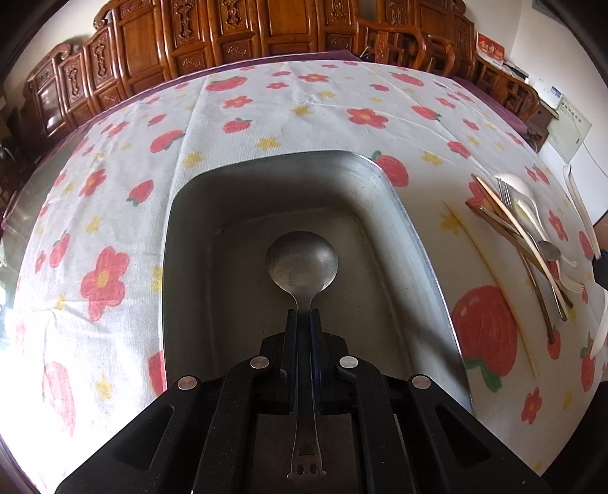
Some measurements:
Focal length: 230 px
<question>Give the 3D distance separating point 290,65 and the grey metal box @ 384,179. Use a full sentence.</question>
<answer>Between point 290,65 and the grey metal box @ 384,179, the distance is 44.6 cm.</answer>
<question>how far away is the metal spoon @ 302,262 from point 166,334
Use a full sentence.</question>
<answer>From point 166,334 to the metal spoon @ 302,262 it is 8.7 cm.</answer>
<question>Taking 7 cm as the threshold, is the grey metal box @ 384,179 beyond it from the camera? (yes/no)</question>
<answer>yes</answer>
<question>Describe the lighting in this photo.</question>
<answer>Bright light comes in from the left, washing out that side of the table.</answer>
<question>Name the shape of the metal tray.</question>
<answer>Rectangular with rounded corners</answer>
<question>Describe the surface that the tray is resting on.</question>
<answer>It rests on a table covered with a white cloth printed with strawberries, red flowers and yellow stars.</answer>
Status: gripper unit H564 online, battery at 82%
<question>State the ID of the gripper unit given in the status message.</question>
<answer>H564</answer>
